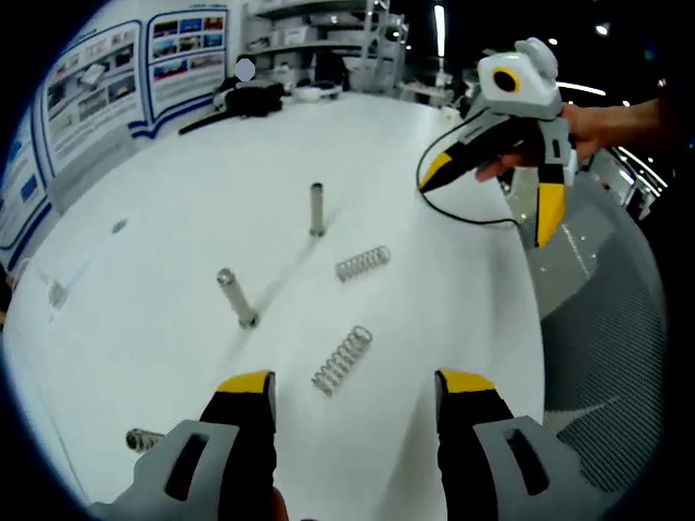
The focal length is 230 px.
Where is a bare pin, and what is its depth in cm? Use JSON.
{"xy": [234, 300], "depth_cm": 13.5}
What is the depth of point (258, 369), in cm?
14.2
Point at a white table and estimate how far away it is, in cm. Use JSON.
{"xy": [467, 292], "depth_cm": 20.4}
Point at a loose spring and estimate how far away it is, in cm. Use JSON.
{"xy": [342, 359], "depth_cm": 15.4}
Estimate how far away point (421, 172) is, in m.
0.38
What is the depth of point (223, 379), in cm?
13.2
